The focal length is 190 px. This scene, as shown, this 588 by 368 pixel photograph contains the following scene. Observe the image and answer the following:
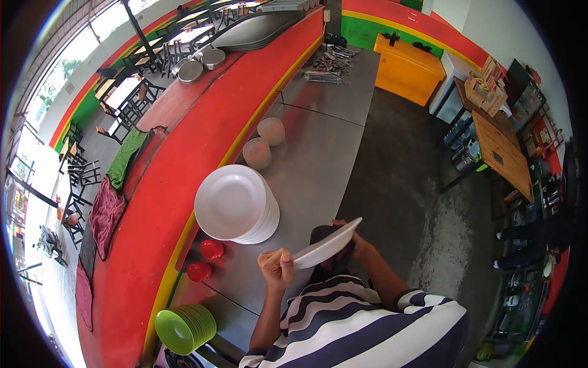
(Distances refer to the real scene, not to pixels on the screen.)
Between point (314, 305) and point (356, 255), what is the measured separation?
0.18 m

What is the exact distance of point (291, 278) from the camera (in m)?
0.32

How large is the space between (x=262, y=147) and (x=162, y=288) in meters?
0.76

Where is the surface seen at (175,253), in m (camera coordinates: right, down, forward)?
(-0.465, 0.278, 0.609)

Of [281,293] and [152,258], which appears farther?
[152,258]

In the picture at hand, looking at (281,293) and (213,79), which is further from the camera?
(213,79)

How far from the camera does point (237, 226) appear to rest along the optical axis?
1.561 ft

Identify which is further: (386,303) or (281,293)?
(386,303)

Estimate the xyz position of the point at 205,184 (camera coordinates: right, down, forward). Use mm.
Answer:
(-260, 1, 522)

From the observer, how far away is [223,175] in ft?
1.71

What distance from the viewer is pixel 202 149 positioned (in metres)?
0.62

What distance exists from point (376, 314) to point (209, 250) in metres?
0.59

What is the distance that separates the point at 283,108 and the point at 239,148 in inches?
15.36

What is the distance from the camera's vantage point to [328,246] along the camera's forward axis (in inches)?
12.56

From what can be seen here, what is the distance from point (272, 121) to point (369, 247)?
2.204 ft

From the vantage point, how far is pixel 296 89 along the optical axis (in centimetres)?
108.4

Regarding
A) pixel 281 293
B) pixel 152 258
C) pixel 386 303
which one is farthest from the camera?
pixel 152 258

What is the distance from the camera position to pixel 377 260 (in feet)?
1.36

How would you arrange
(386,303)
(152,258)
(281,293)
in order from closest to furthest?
(281,293), (386,303), (152,258)

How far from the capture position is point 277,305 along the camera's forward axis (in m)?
0.35

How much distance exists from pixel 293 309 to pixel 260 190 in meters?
0.36

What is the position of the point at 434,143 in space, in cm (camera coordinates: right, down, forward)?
(172.5, -50.4, 176.1)

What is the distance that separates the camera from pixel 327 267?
1.678ft
